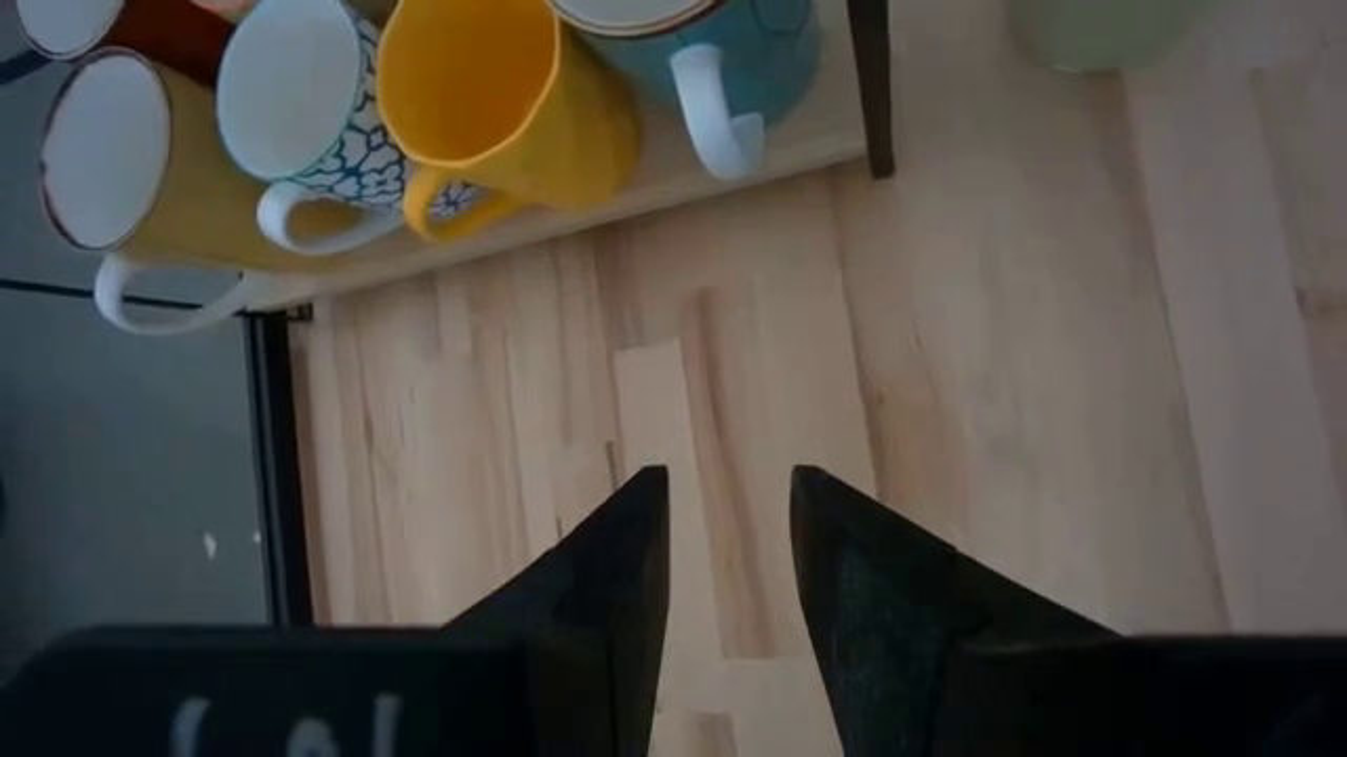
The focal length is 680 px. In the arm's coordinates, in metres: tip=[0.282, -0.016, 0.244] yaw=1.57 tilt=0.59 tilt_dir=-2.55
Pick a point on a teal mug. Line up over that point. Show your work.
Teal mug: at (727, 47)
Going straight down, the gripper lands at: (878, 484)
Offset right in the image ≈ -0.030 m
Offset up in the image ≈ 0.148 m
Image right, in the arm's axes = (cos(yaw), sin(yaw)) = (cos(1.57), sin(1.57)) = (0.001, 1.000)
Image up, in the arm's axes = (-sin(yaw), cos(yaw)) = (-1.000, 0.001)
Move = offset right · image right + offset up · image up = -0.030 · (0.001, 1.000) + 0.148 · (-1.000, 0.001) = (-0.148, -0.030) m
Target = tip + move = (0.282, -0.016) + (-0.148, -0.030) = (0.134, -0.046) m
Length of the move = √((-0.148)² + (-0.030)²) = 0.151 m
Already lined up (within 0.02 m)? 0.151 ≥ 0.02, so no
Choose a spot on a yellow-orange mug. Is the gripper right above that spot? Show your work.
Yellow-orange mug: at (506, 95)
Going straight down, the gripper lands at: (878, 484)
Offset right in the image ≈ -0.153 m
Offset up in the image ≈ 0.183 m
Image right, in the arm's axes = (cos(yaw), sin(yaw)) = (cos(1.57), sin(1.57)) = (0.001, 1.000)
Image up, in the arm's axes = (-sin(yaw), cos(yaw)) = (-1.000, 0.001)
Move = offset right · image right + offset up · image up = -0.153 · (0.001, 1.000) + 0.183 · (-1.000, 0.001) = (-0.183, -0.153) m
Target = tip + move = (0.282, -0.016) + (-0.183, -0.153) = (0.099, -0.169) m
Length of the move = √((-0.183)² + (-0.153)²) = 0.239 m
Lined up (within 0.02 m)? 0.239 ≥ 0.02, so no
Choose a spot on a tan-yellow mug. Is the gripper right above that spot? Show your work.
Tan-yellow mug: at (148, 169)
Going straight down, the gripper lands at: (878, 484)
Offset right in the image ≈ -0.295 m
Offset up in the image ≈ 0.142 m
Image right, in the arm's axes = (cos(yaw), sin(yaw)) = (cos(1.57), sin(1.57)) = (0.001, 1.000)
Image up, in the arm's axes = (-sin(yaw), cos(yaw)) = (-1.000, 0.001)
Move = offset right · image right + offset up · image up = -0.295 · (0.001, 1.000) + 0.142 · (-1.000, 0.001) = (-0.142, -0.295) m
Target = tip + move = (0.282, -0.016) + (-0.142, -0.295) = (0.140, -0.311) m
Length of the move = √((-0.142)² + (-0.295)²) = 0.327 m
Lined up (within 0.02 m)? 0.327 ≥ 0.02, so no
